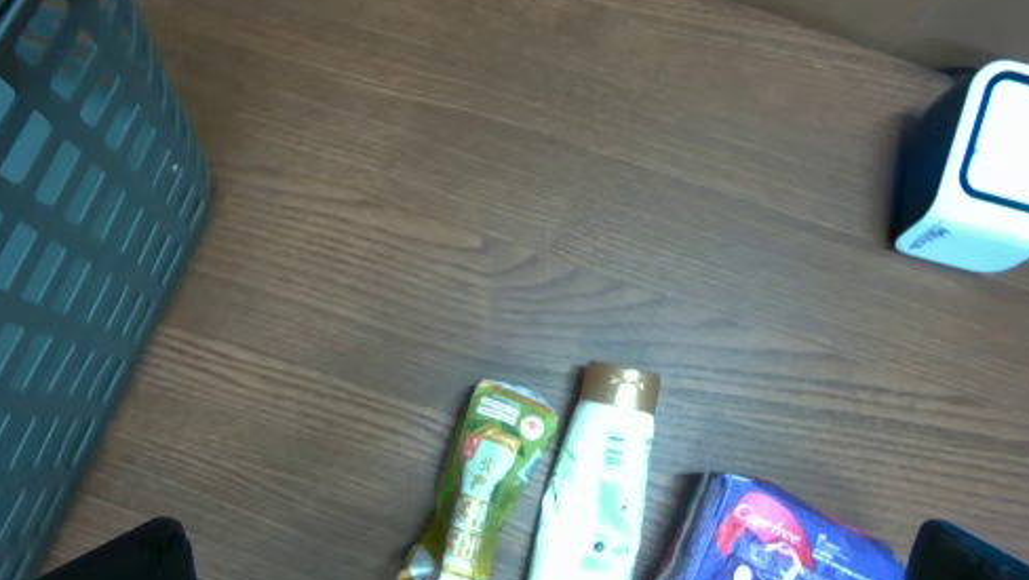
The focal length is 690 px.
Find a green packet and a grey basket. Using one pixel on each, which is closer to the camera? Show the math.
Green packet: at (505, 431), depth ≈ 39.8 cm
Grey basket: at (36, 165), depth ≈ 25.1 cm
Comparison: 25.1 < 39.8
Answer: grey basket
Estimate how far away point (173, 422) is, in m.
0.424
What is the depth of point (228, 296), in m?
0.445
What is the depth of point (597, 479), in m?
0.410
